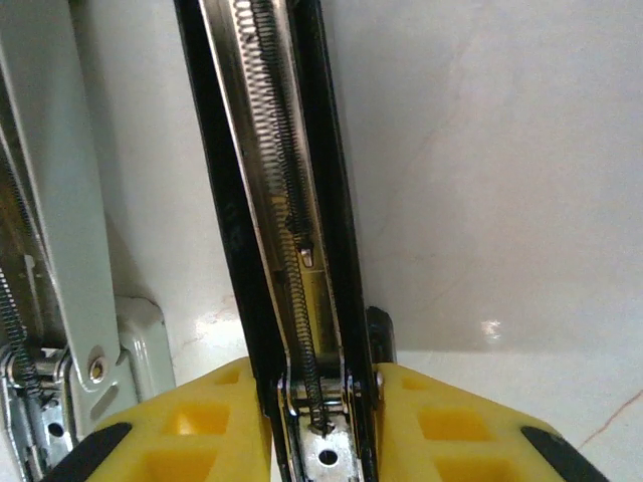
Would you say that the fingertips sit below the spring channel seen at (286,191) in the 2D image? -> yes
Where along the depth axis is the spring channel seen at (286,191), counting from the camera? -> 6.9 cm
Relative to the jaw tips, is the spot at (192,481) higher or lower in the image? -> lower
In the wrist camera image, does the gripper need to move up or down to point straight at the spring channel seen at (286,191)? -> up
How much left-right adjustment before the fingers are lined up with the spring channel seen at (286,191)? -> left by 0.7 cm
